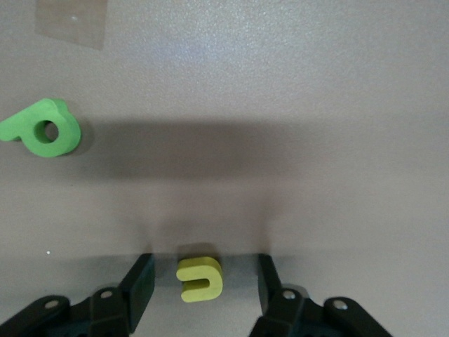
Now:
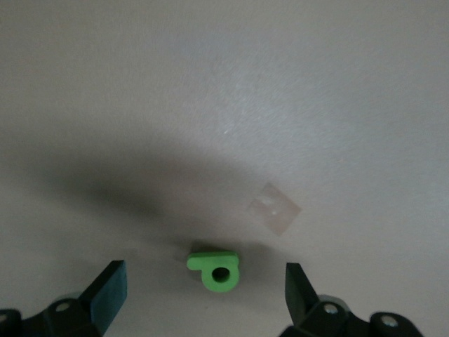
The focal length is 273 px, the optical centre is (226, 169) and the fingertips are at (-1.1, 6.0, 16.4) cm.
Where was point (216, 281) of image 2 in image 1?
[45, 142]
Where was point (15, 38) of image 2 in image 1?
out of view
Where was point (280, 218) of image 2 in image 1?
[87, 21]
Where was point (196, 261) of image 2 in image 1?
[7, 126]
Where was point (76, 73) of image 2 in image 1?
out of view
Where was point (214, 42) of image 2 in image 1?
out of view
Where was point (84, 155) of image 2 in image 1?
out of view
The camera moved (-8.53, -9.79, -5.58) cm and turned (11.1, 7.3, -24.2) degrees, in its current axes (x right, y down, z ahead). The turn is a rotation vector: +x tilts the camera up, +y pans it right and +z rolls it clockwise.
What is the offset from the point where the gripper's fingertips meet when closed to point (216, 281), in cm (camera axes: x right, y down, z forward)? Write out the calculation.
Match in image 1: (45, 142)
Lens distortion: small
Without the rotation = (45, 142) rotated by (-11.1, -7.3, 24.2) degrees = (16, 109)
Disparity in x = 16 - 216 = -200 px
Pixels from centre = 16 - 226 = -210 px
Depth = (focal length × move right - pixels from centre × move ahead) / disparity = (273 × (-8.53) - (-210) × (-5.58)) / (-200) = (-2328.69 - 1171.8) / (-200) = -3500.49 / (-200) = 17.5 cm
Right of the camera = (x - centre x) × depth / focal length = (216 - 226) × 17.5 / 273 = -0.6 cm
Down from the camera = (y - centre y) × depth / focal length = (281 - 169) × 17.5 / 273 = 7.2 cm
From the fingertips = (right, down, depth) - fingertips = (-0.6, 7.2, 17.5) - (-1.1, 6.0, 16.4) = (0.5, 1.2, 1.1) cm
If I closed now, would that point be between the fingertips? maybe
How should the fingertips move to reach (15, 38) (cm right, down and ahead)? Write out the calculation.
Match in image 1: out of view, so can't triangulate
Depth by eye ≈ 15.8 cm
Right of the camera = (x - centre x) × depth / focal length = (15 - 226) × 15.8 / 273 = -12.2 cm
Down from the camera = (y - centre y) × depth / focal length = (38 - 169) × 15.8 / 273 = -7.6 cm
From the fingertips = (right, down, depth) - fingertips = (-12.2, -7.6, 15.8) - (-1.1, 6.0, 16.4) = (-11.1, -13.6, -0.6) cm
If I closed now, would that point be between the fingertips? no
